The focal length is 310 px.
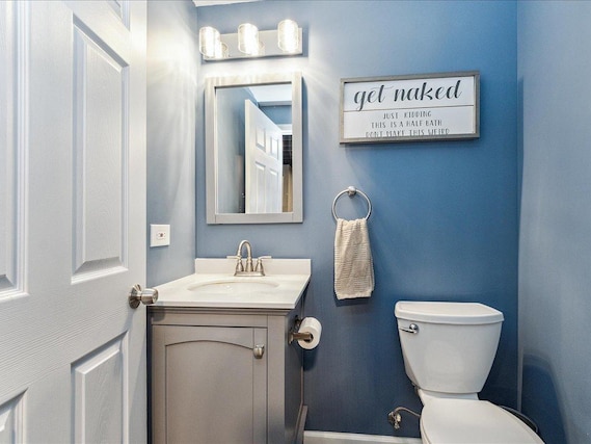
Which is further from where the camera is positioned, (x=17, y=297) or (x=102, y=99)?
(x=102, y=99)

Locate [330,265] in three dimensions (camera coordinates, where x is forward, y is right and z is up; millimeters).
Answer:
(1534, 176, -214)

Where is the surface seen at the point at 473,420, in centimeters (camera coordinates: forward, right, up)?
(100, 58, -65)

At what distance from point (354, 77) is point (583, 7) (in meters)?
0.83

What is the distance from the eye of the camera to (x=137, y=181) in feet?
2.93

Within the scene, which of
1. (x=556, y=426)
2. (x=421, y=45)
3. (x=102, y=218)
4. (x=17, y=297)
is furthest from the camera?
(x=421, y=45)

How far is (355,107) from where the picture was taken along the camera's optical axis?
1.50 metres

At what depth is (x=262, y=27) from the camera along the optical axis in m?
1.59

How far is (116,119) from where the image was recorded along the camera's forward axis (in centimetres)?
81

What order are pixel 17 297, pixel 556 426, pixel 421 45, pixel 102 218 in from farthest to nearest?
pixel 421 45, pixel 556 426, pixel 102 218, pixel 17 297

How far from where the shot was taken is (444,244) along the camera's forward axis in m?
1.45

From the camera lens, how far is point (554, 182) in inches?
44.6

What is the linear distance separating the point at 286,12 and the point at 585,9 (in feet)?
3.94

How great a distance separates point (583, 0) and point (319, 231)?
4.07 ft

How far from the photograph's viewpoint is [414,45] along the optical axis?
1.47m

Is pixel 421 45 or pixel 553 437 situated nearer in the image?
pixel 553 437

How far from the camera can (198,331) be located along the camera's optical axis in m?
1.04

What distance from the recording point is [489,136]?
1.42 metres

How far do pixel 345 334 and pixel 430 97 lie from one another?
1.19 meters

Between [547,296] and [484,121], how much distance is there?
2.63ft

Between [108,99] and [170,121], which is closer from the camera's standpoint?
[108,99]

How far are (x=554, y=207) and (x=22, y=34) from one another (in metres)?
1.56

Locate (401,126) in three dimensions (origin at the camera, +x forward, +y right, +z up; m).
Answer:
(1.47, 0.50, 0.45)
